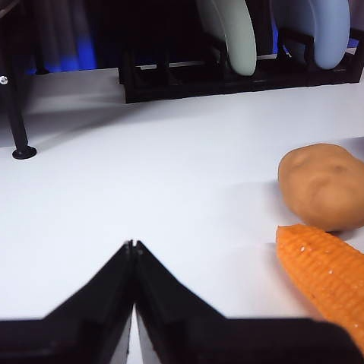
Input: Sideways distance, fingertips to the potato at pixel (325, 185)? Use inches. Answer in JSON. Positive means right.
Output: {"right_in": 5.4}
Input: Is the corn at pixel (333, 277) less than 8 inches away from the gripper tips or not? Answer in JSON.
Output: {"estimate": true}
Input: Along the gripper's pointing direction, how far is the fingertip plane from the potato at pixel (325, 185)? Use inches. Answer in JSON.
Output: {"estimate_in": 4.5}
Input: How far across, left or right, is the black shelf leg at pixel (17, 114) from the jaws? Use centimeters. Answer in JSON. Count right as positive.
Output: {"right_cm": -12.9}
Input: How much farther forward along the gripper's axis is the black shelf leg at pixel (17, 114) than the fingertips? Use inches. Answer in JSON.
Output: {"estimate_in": 10.7}
